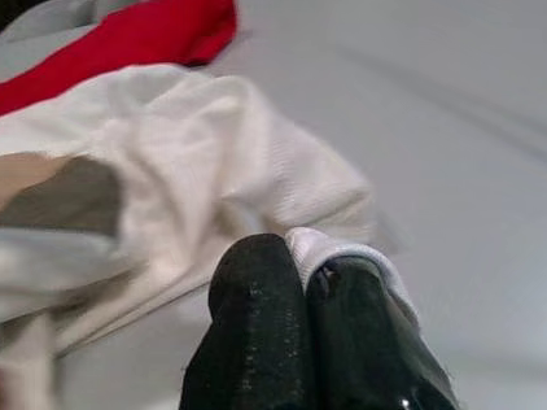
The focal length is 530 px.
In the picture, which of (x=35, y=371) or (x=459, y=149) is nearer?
(x=35, y=371)

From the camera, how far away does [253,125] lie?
0.26 meters

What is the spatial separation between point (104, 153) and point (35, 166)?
70mm

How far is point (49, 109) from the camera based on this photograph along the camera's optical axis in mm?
309

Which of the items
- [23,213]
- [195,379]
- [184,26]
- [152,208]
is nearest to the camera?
[195,379]

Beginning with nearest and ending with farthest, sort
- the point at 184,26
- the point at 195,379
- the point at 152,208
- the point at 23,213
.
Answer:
1. the point at 195,379
2. the point at 23,213
3. the point at 152,208
4. the point at 184,26

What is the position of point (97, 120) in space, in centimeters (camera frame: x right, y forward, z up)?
(-10.3, 30.5, 4.9)

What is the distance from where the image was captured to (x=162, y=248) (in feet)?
0.77

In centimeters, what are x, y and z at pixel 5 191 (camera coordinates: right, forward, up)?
(-9.6, 18.6, 0.5)

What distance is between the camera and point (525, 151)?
0.969 ft

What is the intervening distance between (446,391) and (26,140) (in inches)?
11.01

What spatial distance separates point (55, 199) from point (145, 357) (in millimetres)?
74

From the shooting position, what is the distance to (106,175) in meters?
0.20

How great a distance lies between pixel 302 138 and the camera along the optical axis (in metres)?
0.26

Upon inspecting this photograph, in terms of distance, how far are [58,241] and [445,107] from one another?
0.863ft

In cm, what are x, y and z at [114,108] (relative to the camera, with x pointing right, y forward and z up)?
(-9.5, 31.1, 5.7)

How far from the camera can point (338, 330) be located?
68mm

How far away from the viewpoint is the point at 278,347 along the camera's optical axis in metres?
0.06

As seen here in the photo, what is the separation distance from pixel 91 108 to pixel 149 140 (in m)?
0.07

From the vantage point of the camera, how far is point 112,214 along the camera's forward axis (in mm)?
197

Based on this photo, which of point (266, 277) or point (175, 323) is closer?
point (266, 277)

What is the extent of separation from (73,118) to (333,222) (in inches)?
6.69

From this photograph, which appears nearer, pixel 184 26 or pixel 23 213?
pixel 23 213
